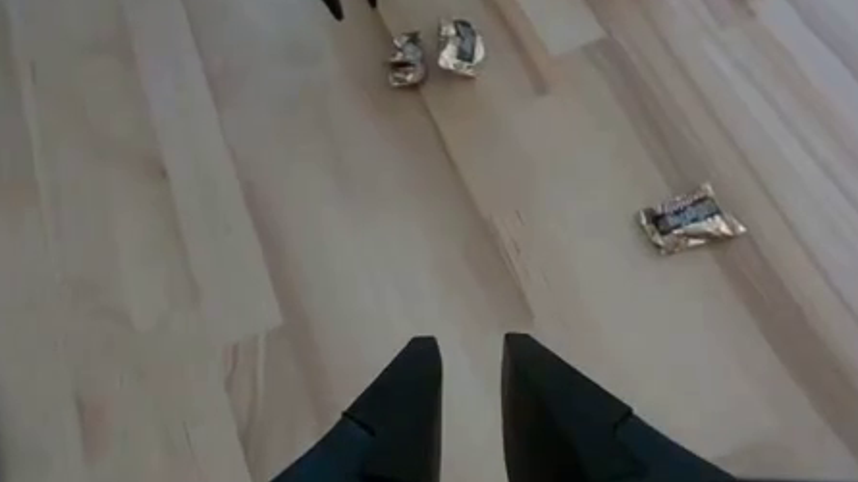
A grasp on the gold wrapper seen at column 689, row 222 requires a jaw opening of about 3 cm.
